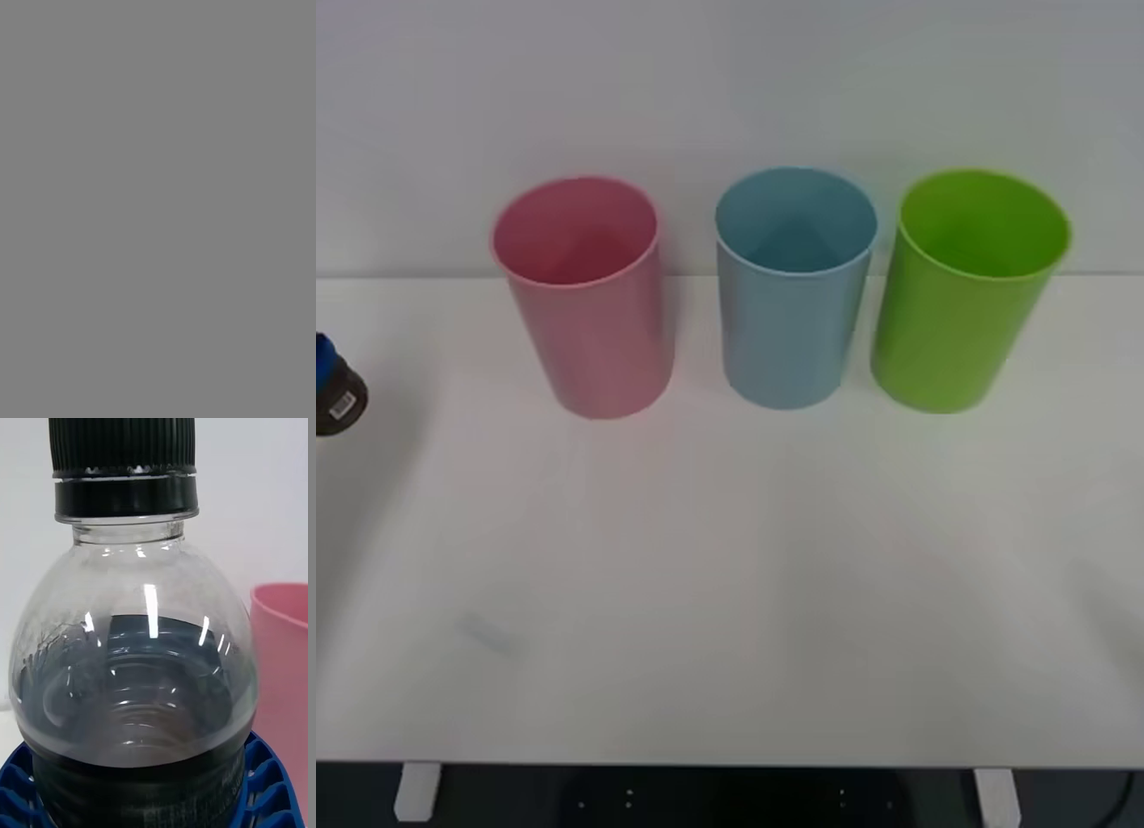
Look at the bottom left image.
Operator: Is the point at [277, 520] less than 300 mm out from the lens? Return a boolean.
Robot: false
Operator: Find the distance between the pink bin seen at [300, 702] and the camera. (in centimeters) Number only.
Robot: 27.1
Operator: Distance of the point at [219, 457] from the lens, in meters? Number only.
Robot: 0.388
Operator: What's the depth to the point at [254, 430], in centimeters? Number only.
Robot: 38.6
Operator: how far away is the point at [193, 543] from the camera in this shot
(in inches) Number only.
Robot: 16.5
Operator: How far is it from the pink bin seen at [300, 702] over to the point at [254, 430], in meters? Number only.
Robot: 0.323
